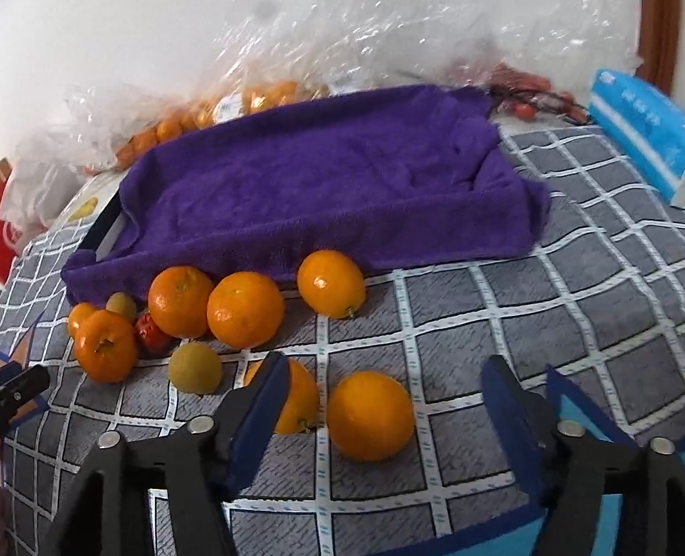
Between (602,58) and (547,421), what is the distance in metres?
0.468

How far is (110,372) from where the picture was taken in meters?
0.154

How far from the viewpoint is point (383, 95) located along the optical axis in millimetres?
302

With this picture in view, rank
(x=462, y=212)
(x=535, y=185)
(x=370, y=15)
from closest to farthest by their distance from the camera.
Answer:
(x=462, y=212)
(x=535, y=185)
(x=370, y=15)

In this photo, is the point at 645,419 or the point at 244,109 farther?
the point at 244,109

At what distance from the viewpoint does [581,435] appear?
6.1 cm

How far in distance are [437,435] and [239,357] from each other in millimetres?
104

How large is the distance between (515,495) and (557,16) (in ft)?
1.813

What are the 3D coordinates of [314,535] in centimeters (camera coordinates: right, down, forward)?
(-1.4, 9.6, 10.0)

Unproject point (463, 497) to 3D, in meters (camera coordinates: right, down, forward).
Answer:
(0.041, 0.081, 0.099)

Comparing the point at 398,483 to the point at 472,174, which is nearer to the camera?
the point at 398,483

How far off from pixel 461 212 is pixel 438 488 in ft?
0.424

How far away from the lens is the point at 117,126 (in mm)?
358

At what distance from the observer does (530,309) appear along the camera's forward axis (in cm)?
14.7

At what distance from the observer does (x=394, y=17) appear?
273mm

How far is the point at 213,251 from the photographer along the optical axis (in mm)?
180

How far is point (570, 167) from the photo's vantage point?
0.216 m
